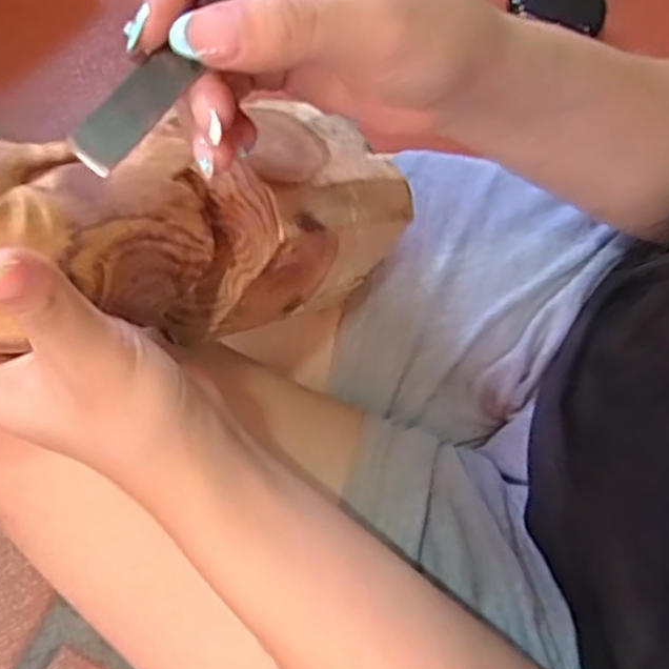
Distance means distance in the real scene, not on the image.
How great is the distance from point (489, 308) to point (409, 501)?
4.47 inches

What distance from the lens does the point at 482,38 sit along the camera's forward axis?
0.246 metres

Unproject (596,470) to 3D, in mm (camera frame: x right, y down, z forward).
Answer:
(103, 54, 328)

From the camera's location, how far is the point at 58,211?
0.212 meters

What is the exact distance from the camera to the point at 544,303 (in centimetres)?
39.6

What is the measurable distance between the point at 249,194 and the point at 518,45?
0.104 metres

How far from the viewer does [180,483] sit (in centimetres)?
24.4

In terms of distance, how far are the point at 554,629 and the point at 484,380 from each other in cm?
11.7

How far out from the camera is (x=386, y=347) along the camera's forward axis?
40.1cm

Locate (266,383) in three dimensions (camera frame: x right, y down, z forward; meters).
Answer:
(-0.033, 0.022, 0.353)

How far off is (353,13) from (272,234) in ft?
0.295

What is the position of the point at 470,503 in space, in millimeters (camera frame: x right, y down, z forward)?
(58, 73, 351)

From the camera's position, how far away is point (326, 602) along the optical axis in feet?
0.856

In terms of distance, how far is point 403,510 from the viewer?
33.2 centimetres

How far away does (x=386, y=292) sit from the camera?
1.303ft

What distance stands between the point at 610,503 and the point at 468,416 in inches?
3.95

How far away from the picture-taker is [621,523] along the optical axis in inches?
12.00
